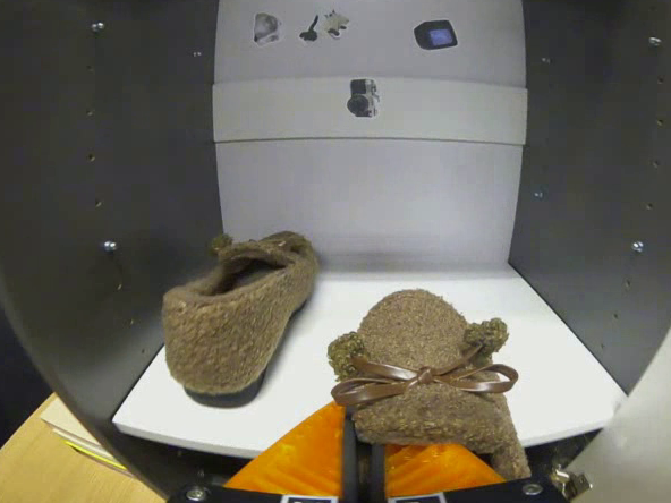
I'd like the distance from the camera to the shelf @ (565, 386). Report lengths in metres. No need to be exact.
0.20
depth from camera for the open cabinet @ (56, 160)
Report lengths in metres. No need to be exact.
0.15
Which has the lower depth value, pixel (577, 201) or pixel (430, 240)?
pixel (577, 201)
Estimate the distance between the camera and pixel (433, 74). Report lengths in metres. No need to be exact.
0.33
Measure the straight-line distance from the open cabinet @ (56, 160) to the shelf @ (565, 386). Report lengths in metres. No need to be exact.
0.35
